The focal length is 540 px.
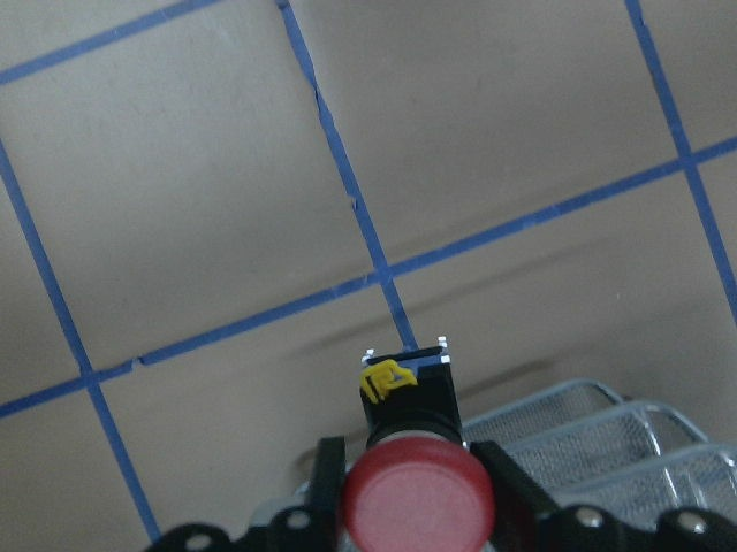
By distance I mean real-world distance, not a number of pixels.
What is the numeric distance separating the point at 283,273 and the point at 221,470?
15.8cm

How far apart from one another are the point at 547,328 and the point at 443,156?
14.9cm

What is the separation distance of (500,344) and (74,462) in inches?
13.17

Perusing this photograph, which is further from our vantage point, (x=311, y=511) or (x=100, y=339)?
(x=100, y=339)

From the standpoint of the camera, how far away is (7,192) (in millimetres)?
394

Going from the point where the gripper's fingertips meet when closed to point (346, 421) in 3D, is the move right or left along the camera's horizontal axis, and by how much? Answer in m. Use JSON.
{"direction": "left", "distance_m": 0.030}

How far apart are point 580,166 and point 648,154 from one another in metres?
0.05

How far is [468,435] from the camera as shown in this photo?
0.39 m

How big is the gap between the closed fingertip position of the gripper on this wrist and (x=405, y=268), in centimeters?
24.5

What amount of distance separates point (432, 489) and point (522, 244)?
29.0cm

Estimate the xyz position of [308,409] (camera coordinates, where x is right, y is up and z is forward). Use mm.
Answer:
(-46, -100, 402)

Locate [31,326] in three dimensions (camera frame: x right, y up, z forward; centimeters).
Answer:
(-25.3, -3.6, 39.9)

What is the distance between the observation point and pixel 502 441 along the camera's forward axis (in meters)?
0.40

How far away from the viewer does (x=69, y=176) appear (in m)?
0.39

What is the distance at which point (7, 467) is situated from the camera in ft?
1.33

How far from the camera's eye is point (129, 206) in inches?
15.53

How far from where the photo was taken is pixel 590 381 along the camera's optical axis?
397 millimetres

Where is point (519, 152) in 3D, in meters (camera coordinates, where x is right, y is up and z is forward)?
(0.110, 0.092, 0.391)

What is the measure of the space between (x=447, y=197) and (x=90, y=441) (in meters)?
0.33

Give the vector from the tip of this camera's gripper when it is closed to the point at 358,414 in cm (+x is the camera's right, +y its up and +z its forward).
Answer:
(-2.0, -4.6, 24.2)

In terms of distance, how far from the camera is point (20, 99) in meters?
0.39

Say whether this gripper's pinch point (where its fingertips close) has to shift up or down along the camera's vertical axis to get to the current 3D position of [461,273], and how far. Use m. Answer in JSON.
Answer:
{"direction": "up", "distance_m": 0.061}

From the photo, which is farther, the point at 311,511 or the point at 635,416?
the point at 635,416

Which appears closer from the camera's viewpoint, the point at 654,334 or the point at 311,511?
the point at 311,511

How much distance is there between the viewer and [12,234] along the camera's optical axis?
396 mm
